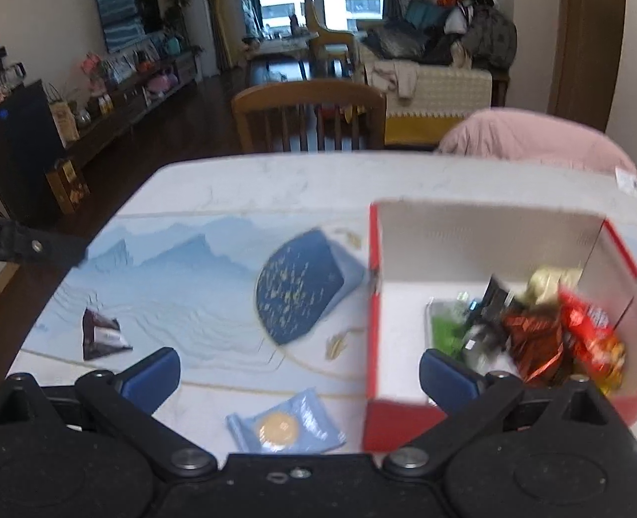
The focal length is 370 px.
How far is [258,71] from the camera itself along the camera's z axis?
3.886 m

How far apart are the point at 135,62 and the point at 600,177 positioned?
12.861 ft

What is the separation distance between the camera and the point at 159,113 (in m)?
3.260

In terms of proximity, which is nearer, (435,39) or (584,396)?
(584,396)

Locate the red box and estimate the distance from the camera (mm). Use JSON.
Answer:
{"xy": [376, 325], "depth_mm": 247}

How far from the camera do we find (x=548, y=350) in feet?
0.905

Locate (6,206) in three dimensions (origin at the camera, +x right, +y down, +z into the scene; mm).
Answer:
(-1889, -331, 1646)

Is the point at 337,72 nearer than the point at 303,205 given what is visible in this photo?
No

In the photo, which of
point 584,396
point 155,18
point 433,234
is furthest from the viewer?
point 155,18

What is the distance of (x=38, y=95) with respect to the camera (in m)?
1.654

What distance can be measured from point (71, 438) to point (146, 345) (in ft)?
1.166

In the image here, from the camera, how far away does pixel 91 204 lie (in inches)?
79.91

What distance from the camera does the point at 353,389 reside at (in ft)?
1.066

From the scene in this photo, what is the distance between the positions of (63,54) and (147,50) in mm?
1296

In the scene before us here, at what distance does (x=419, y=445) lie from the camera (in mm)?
61

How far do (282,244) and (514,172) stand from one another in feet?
1.467

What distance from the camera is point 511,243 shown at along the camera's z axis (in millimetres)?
367

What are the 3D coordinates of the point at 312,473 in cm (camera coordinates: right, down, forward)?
(-0.1, 3.5, 5.3)
